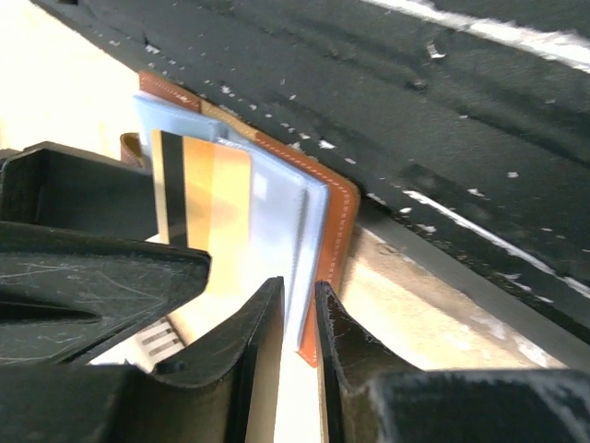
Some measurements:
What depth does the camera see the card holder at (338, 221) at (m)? The distance between the lens and the card holder at (338, 221) is 0.149 metres.
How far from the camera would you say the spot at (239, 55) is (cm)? Seen from the camera, the spot at (239, 55) lies at a depth of 16.8 centimetres.
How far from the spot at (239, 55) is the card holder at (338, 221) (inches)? The real-world distance between the card holder at (338, 221) and the spot at (239, 55) is approximately 3.2 inches.
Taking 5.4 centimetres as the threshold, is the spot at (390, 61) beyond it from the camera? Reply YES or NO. YES
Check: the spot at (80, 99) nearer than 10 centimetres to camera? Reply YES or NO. NO
